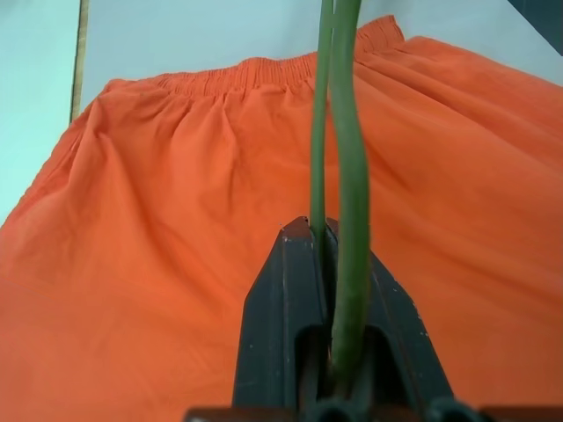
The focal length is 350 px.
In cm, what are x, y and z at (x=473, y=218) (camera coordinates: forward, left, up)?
(18.3, -10.5, -0.4)

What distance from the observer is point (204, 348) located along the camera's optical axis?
0.630 feet

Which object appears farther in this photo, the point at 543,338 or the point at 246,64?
the point at 246,64

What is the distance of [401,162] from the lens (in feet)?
0.682

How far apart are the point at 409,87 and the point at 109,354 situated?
0.829 feet

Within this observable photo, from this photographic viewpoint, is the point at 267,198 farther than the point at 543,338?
Yes

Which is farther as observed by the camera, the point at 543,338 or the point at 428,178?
the point at 428,178

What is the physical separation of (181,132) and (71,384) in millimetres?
184

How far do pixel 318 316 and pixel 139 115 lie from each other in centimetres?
27.1

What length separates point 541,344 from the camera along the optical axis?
15.2 centimetres

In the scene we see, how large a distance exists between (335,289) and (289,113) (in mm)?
199

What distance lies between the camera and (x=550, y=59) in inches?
8.78

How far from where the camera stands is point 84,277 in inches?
9.23

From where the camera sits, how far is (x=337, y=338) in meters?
0.064

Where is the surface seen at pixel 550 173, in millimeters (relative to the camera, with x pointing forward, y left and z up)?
(181, -145, 20)

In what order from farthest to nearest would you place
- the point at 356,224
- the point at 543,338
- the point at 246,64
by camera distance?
the point at 246,64, the point at 543,338, the point at 356,224

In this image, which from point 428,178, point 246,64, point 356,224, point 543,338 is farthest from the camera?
point 246,64

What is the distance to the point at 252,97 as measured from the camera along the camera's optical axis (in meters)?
0.263

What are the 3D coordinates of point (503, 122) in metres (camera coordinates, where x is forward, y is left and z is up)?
(0.200, -0.132, 0.052)

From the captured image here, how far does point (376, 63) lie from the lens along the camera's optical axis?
243mm

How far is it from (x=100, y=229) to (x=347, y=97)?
23.2cm

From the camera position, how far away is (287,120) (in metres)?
0.247

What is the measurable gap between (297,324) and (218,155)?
0.200 metres
